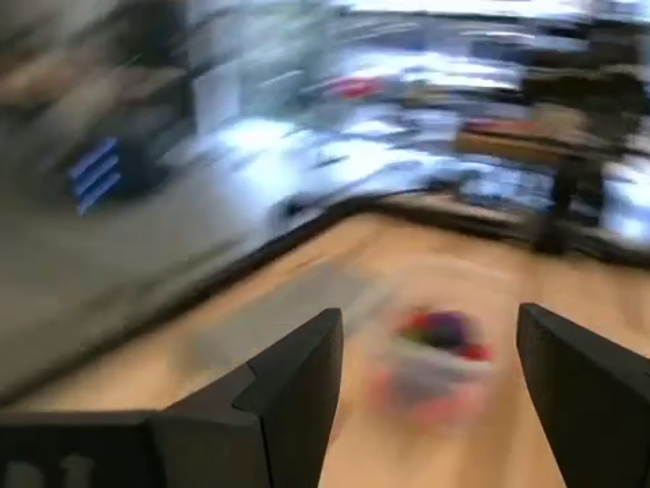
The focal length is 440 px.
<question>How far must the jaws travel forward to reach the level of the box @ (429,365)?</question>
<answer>Approx. 7.8 inches.</answer>
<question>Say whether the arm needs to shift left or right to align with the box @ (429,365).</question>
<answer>Right.</answer>
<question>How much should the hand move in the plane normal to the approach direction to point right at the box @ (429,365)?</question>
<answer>0.9 inches to the right, 5.9 inches down.</answer>
